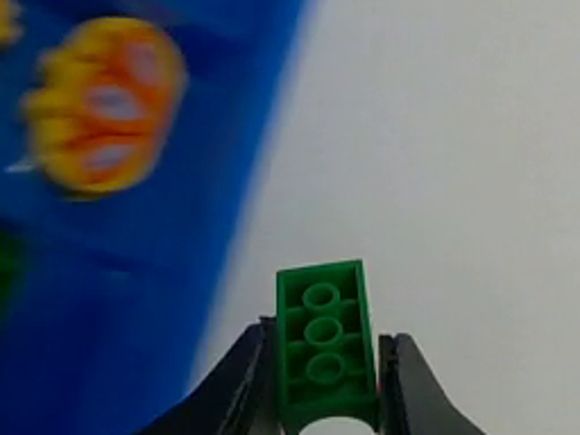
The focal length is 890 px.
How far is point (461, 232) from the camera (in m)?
0.430
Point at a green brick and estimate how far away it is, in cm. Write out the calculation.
Position in the image: (322, 316)
Endpoints: (280, 354), (372, 348)
Size in the image = √((372 - 280)² + (354 - 348)²) = 92 px
True size ≈ 1.3 cm
Distance = focal length · true size / size in the image = 890 · 1.3 / 92 = 12.6 cm
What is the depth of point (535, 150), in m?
0.456
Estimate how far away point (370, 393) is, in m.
0.112
